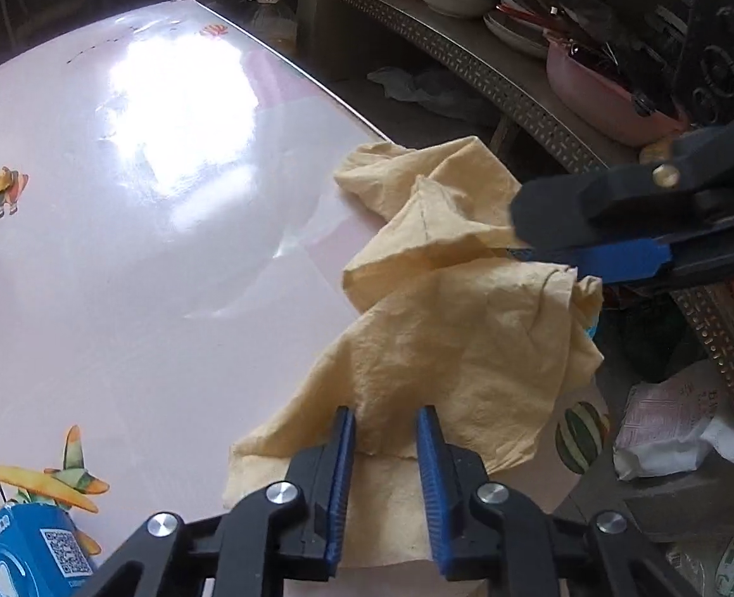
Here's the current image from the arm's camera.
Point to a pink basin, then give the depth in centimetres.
(601, 85), 41 cm
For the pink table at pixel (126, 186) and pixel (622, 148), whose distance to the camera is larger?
Pixel (622, 148).
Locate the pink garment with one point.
Not in the image.
